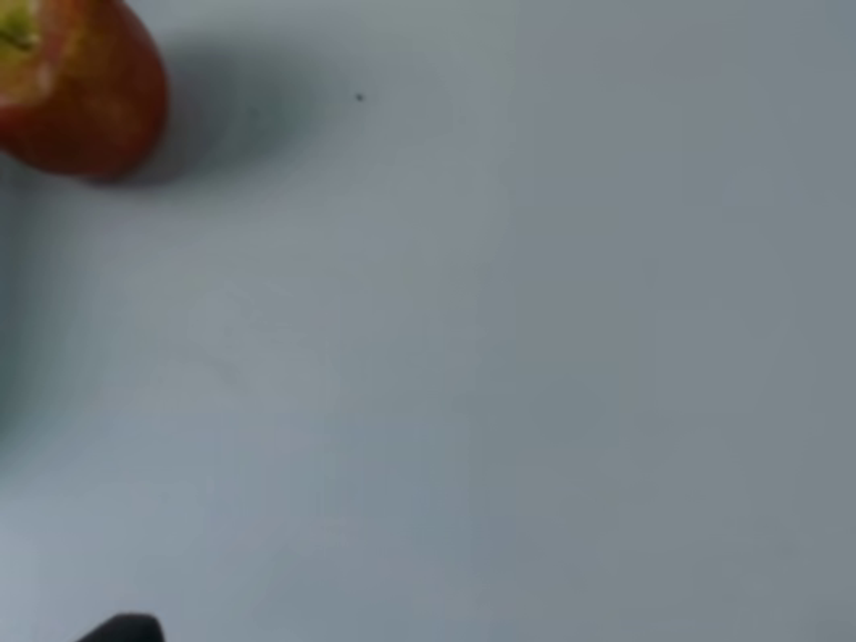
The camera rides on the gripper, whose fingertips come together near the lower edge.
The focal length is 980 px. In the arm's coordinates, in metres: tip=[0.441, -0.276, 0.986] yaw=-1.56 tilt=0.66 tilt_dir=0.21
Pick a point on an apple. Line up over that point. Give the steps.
Apple: pixel (74, 91)
Spot straight below the gripper: (608, 634)
Offset right in the image ≈ -0.199 m
Offset up in the image ≈ 0.205 m
Image right, in the arm's axes = (cos(yaw), sin(yaw)) = (cos(-1.56), sin(-1.56)) = (0.011, -1.000)
Image up, in the arm's axes = (-sin(yaw), cos(yaw)) = (1.000, 0.011)
Move = offset right · image right + offset up · image up = -0.199 · (0.011, -1.000) + 0.205 · (1.000, 0.011) = (0.203, 0.201) m
Goal = tip + move = (0.441, -0.276) + (0.203, 0.201) = (0.644, -0.075) m
Length of the move = √(0.203² + 0.201²) = 0.286 m
Already lined up (within 0.02 m)? 0.286 ≥ 0.02, so no
